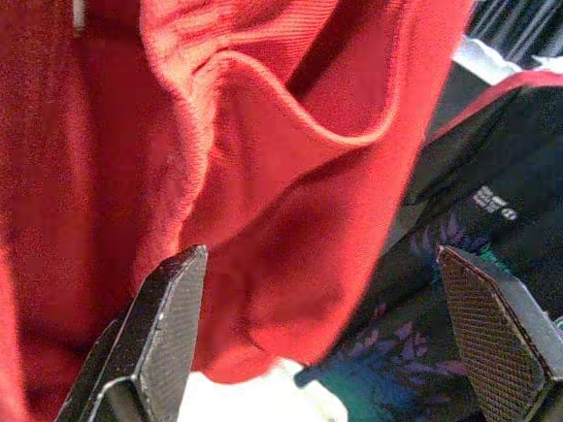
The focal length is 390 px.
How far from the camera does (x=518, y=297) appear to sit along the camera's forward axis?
0.081m

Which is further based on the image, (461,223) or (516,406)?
(461,223)

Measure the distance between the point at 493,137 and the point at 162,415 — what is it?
1.837 feet

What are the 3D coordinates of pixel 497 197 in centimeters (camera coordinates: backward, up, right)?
(-51.1, 1.8, 28.3)

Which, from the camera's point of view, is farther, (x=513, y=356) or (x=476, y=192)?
(x=476, y=192)

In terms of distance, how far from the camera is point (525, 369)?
0.071 meters

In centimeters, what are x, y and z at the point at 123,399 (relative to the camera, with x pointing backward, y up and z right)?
(-6.7, -3.2, -2.6)

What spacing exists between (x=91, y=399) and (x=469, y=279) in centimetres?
8.2

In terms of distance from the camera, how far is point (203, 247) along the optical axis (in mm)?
108

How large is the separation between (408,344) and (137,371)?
624 mm

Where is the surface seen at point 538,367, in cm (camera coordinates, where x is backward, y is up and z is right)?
(-6.8, -2.7, 4.5)

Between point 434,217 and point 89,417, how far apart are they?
1.887ft

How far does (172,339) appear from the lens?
8.1 cm

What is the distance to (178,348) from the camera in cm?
8.4

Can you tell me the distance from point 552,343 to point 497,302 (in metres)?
0.012

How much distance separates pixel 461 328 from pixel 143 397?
77 millimetres

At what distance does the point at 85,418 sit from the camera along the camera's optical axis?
6.2 centimetres

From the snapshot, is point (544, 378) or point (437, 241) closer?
point (544, 378)

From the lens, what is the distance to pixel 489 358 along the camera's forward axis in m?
0.084

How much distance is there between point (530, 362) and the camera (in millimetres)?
69

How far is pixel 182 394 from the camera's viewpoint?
0.088m
